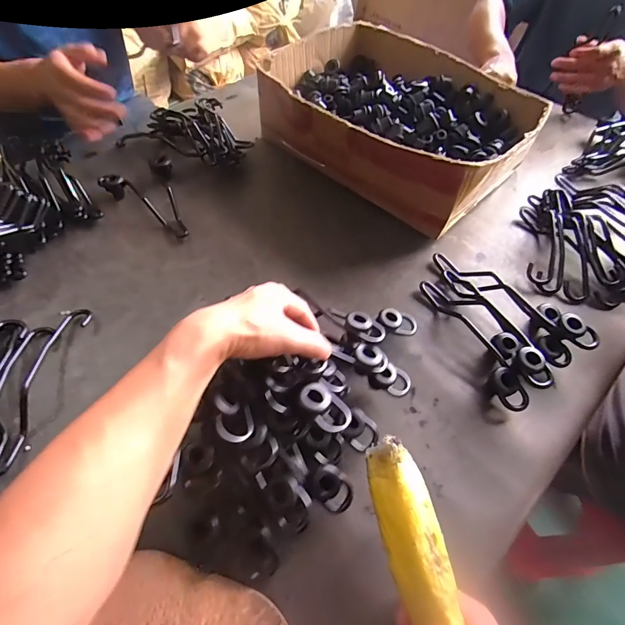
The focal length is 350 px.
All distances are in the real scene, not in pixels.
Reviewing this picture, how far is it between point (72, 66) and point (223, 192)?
266mm

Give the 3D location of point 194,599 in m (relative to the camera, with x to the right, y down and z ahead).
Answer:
(-0.104, 0.253, 0.312)

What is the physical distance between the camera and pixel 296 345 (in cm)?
31.3

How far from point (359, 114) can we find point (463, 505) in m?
0.59

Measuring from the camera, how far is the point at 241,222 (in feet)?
1.97

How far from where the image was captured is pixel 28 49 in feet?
2.19

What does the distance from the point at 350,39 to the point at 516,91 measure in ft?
1.12

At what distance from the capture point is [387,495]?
0.31 meters

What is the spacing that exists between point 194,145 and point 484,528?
695mm

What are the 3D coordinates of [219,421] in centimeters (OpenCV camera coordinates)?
(-8.0, 9.4, 30.5)

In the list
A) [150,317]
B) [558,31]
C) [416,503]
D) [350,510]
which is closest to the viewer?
[416,503]

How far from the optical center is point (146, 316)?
0.48 meters

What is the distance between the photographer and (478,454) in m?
0.40

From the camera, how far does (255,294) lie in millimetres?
324

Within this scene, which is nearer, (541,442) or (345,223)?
(541,442)

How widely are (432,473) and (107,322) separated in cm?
44.3

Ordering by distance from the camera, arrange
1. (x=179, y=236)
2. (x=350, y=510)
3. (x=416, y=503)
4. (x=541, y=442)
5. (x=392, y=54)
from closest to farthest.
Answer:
(x=416, y=503) → (x=350, y=510) → (x=541, y=442) → (x=179, y=236) → (x=392, y=54)

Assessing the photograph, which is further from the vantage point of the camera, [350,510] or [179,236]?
[179,236]

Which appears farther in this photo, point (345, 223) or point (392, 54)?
point (392, 54)

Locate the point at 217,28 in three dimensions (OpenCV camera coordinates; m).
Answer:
(-0.438, -1.308, 1.630)

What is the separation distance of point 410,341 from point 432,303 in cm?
7.9

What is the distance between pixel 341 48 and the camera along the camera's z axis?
0.72 meters

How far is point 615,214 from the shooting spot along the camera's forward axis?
569mm
